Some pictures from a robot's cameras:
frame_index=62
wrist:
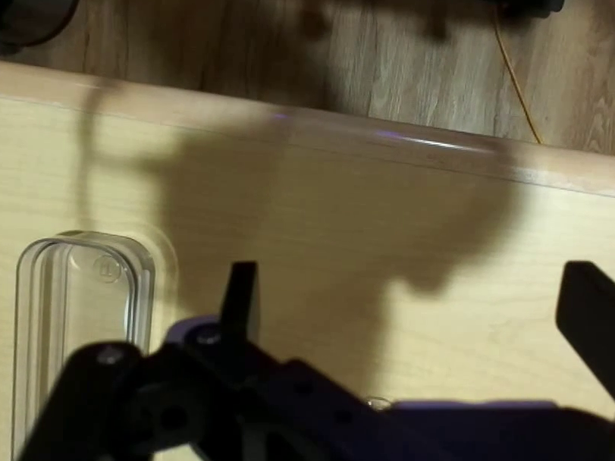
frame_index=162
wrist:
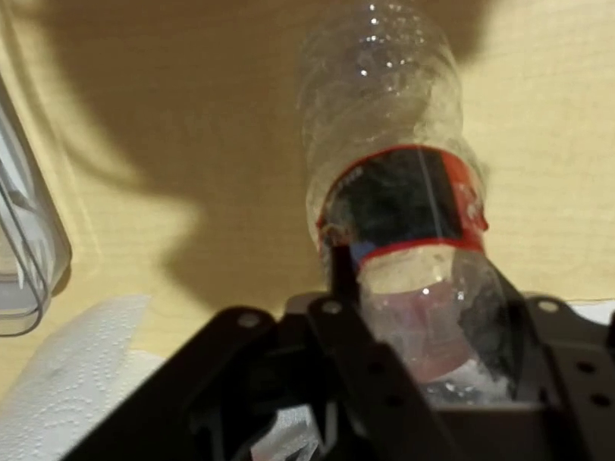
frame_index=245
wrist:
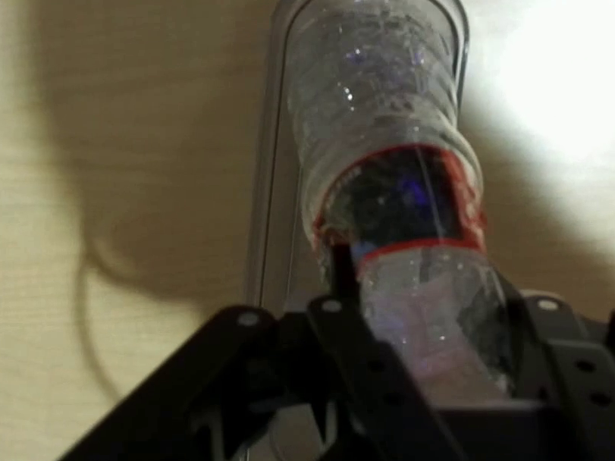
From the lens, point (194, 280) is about 31.2 cm away.
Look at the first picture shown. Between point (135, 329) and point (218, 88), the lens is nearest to point (135, 329).
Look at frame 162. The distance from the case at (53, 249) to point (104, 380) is 8.3 cm.
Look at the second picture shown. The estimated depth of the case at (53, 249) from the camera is 32.6 cm.
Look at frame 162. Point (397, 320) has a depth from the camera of 13.9 cm.
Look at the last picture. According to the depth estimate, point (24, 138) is 32.8 cm from the camera.
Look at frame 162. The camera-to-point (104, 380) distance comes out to 30.7 cm.
